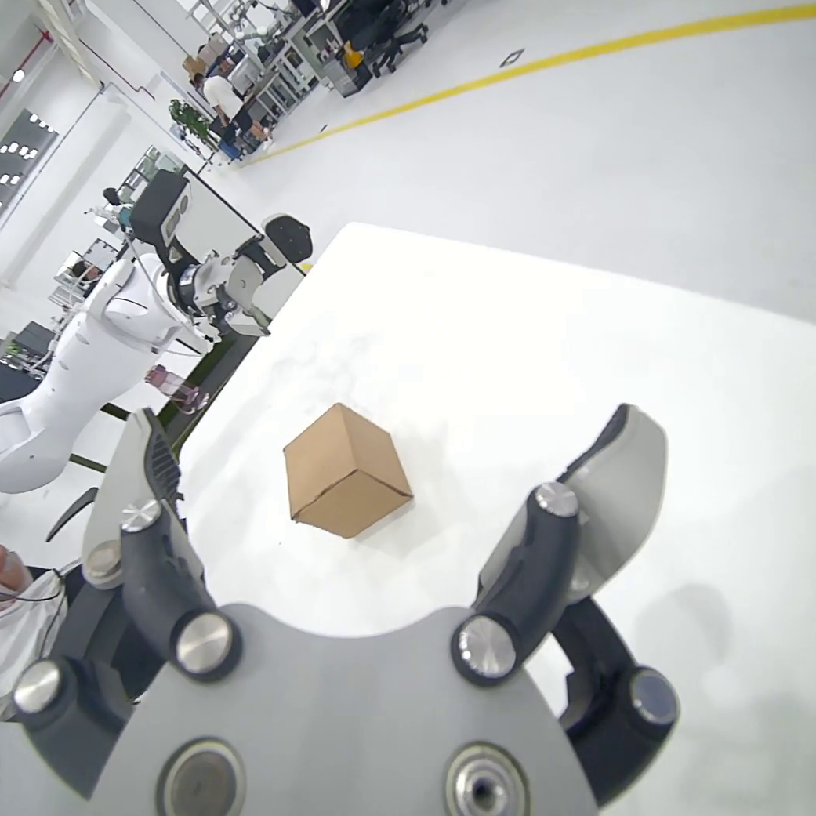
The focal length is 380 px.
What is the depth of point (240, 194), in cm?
404.8
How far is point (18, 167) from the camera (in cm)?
475.6
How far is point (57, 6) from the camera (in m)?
3.64
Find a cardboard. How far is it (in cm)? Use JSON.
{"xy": [346, 478], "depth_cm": 30.5}
